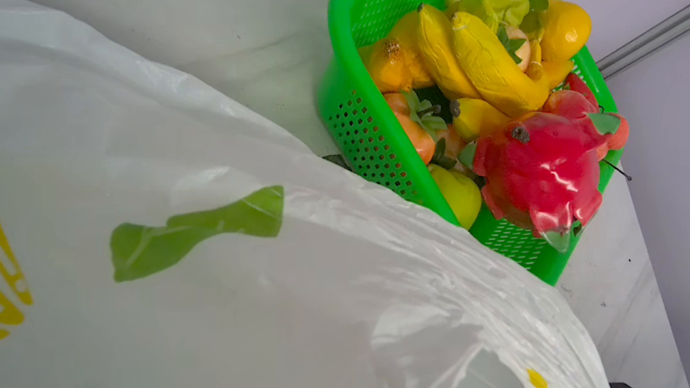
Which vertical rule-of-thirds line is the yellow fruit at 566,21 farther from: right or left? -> left
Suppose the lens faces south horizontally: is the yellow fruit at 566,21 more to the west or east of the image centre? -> west
